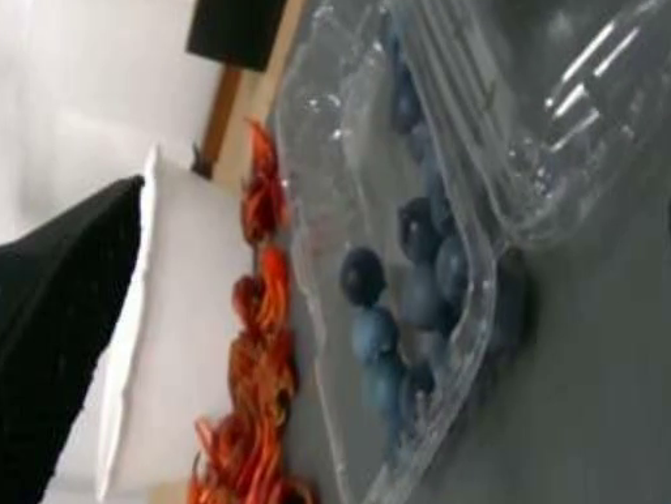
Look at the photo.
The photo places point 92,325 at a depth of ten centimetres.
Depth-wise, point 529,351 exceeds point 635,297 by four centimetres.
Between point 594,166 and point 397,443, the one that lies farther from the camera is point 397,443.
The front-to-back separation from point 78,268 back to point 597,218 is eight centimetres.
